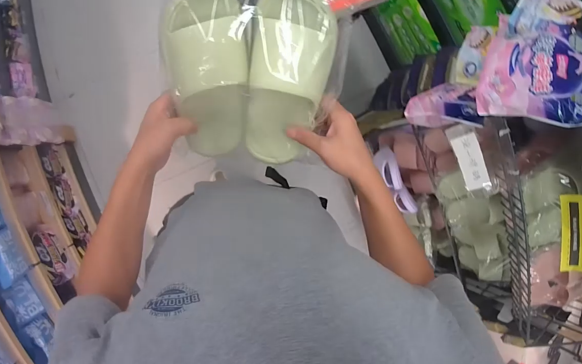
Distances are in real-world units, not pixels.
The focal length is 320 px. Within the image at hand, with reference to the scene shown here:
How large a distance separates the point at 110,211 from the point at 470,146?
62.9 cm

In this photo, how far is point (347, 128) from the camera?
0.411 m

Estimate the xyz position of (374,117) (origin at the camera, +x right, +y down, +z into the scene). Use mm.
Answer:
(308, -229, 1108)

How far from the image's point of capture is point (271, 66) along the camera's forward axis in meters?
0.332

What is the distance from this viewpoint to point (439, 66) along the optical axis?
2.895ft

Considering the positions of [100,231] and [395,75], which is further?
[395,75]

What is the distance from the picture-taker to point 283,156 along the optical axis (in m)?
0.462

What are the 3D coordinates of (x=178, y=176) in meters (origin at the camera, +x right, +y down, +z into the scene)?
(-0.497, -0.023, 1.339)

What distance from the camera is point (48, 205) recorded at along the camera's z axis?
88.7cm

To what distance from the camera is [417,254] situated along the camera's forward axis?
0.438 meters

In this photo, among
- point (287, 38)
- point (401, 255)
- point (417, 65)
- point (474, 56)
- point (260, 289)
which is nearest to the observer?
point (260, 289)

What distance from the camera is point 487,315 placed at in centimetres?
79.0

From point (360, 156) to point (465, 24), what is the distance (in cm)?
102.5

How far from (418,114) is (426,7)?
0.885 m

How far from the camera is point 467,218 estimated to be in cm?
83.2

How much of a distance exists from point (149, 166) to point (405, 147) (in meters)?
0.928

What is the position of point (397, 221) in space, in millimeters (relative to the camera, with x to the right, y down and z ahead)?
(152, 56, 429)

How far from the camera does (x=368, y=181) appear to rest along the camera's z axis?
0.414 metres

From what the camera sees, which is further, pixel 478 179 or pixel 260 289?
pixel 478 179

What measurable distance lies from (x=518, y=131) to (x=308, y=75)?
2.352ft

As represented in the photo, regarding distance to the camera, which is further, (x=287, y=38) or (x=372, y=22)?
(x=372, y=22)

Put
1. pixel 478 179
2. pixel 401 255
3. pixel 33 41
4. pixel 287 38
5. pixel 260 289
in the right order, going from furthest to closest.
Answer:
pixel 33 41 > pixel 478 179 > pixel 401 255 > pixel 287 38 > pixel 260 289

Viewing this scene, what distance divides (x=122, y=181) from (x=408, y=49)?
1.408m
